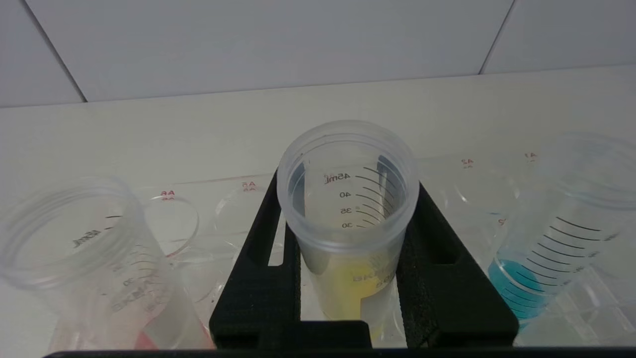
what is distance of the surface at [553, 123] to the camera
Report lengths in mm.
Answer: Its depth is about 337 millimeters.
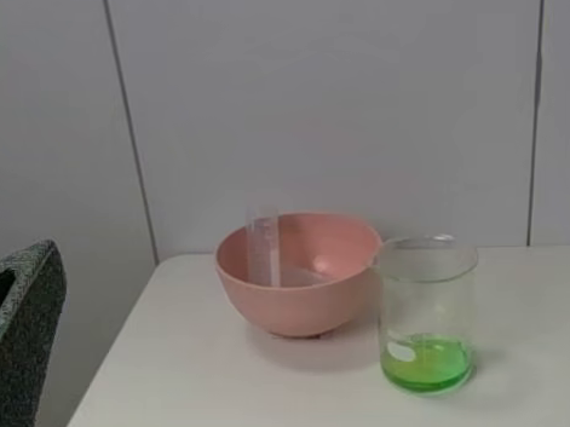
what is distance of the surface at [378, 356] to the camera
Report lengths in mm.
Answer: Its depth is about 644 millimeters.
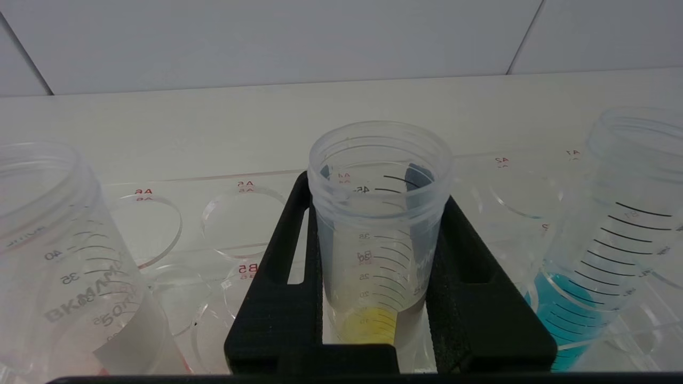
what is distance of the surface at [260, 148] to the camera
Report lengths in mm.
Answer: Its depth is about 278 millimeters.
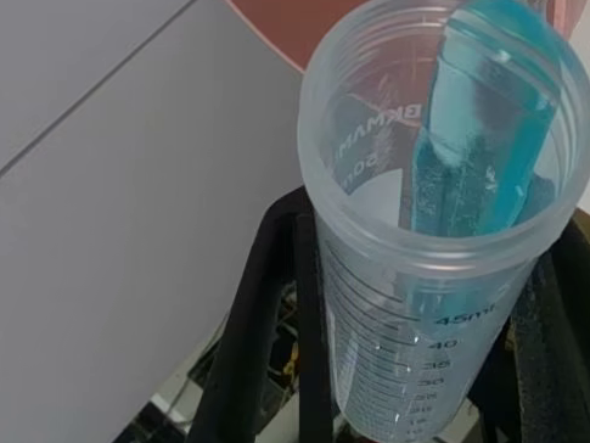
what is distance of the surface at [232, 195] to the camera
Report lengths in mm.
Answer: Its depth is about 617 millimeters.
